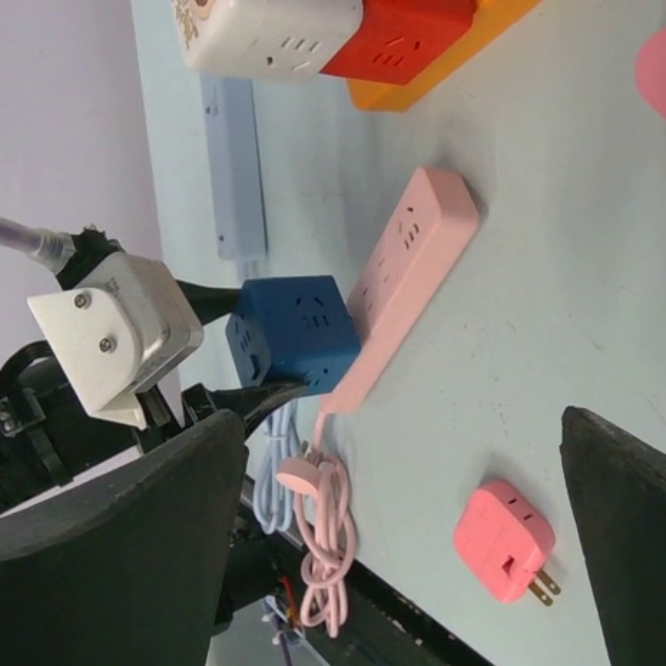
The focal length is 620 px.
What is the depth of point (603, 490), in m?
0.12
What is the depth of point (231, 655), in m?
0.82
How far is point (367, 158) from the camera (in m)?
0.41
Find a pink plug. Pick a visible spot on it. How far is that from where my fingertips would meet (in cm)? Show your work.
Where the fingertips would meet: at (402, 417), depth ≈ 14.9 cm
Pink plug: at (503, 530), depth ≈ 36.5 cm
Forward = object depth - fingertip depth = 36.5 - 14.9 = 21.6 cm
Right of the fingertips ≈ 5.9 cm
Down from the fingertips ≈ 9.2 cm
Straight-line distance = sqrt(forward^2 + right^2 + down^2) = sqrt(21.6^2 + 5.9^2 + 9.2^2) = 24.2 cm
